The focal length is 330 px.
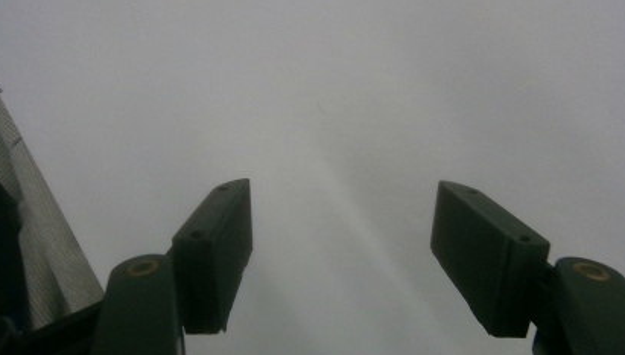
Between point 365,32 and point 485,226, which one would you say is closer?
point 485,226

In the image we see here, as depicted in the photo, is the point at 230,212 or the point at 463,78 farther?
the point at 463,78

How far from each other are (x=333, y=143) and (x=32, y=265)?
10.01 inches

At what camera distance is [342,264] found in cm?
17.7

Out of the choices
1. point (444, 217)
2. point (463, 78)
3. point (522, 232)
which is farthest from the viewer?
point (463, 78)

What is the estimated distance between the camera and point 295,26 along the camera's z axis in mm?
201

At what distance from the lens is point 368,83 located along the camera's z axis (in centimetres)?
19.3

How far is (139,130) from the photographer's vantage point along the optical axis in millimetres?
197

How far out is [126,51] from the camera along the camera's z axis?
20.6 cm

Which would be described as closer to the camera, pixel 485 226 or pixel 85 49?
pixel 485 226

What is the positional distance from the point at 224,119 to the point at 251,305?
10.6 centimetres

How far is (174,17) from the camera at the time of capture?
20.8 cm

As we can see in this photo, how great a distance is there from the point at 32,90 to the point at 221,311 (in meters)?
0.222

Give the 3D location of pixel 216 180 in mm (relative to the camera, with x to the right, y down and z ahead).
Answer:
(-55, 2, 190)

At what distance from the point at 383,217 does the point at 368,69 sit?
0.086 meters

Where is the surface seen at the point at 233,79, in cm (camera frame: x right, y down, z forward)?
(-4.7, -5.8, 19.8)

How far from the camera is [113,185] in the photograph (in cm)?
19.3

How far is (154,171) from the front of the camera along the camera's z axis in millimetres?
193

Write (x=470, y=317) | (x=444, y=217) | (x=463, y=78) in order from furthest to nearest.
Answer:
1. (x=463, y=78)
2. (x=470, y=317)
3. (x=444, y=217)

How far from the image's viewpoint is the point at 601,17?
7.45 inches

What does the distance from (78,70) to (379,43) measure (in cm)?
18.7

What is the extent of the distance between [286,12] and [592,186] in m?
0.198

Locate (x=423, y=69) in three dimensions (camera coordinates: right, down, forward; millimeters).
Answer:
(64, -63, 192)
